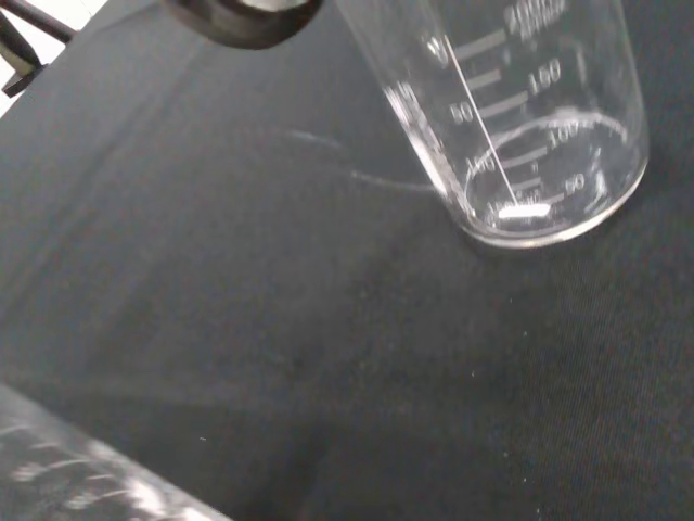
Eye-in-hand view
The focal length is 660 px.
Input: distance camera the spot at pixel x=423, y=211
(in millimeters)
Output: 238 mm
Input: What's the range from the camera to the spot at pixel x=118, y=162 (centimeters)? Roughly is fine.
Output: 41 cm
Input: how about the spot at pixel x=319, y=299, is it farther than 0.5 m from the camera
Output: no
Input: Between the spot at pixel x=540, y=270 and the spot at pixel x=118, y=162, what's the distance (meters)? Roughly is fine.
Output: 0.30 m
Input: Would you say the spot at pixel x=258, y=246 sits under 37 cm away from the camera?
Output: yes
